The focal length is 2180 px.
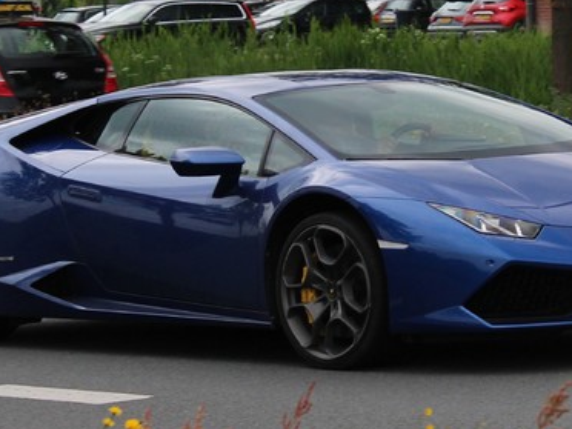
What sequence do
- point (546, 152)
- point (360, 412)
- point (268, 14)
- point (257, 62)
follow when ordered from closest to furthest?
point (360, 412)
point (546, 152)
point (257, 62)
point (268, 14)

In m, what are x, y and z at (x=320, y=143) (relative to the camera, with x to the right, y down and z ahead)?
(0.14, -0.29, 8.97)

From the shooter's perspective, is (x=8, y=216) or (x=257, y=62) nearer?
(x=8, y=216)

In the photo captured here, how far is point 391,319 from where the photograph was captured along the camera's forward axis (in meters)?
8.41

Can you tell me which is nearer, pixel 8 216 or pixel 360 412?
pixel 360 412

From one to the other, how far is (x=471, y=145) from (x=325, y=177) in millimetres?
759

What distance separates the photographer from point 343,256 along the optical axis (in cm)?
851

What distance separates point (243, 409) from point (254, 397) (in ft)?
0.93

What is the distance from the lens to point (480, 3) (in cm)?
5147

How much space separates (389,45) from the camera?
75.2 ft

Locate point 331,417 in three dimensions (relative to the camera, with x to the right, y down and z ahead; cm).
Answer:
(16, 71, 767)

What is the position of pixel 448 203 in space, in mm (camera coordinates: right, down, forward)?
(621, -41, 8345)

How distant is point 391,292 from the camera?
8359 mm

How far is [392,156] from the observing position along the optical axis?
8.89 m

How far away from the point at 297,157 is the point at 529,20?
34904 millimetres

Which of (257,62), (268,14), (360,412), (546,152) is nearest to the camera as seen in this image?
(360,412)

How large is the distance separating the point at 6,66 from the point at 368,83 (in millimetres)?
10866

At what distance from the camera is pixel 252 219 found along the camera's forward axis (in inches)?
350

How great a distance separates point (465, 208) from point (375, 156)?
688 millimetres

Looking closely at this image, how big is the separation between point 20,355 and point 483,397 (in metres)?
2.76

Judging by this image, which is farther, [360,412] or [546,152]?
[546,152]

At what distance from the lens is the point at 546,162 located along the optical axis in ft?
29.0

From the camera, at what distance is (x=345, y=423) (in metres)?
7.51
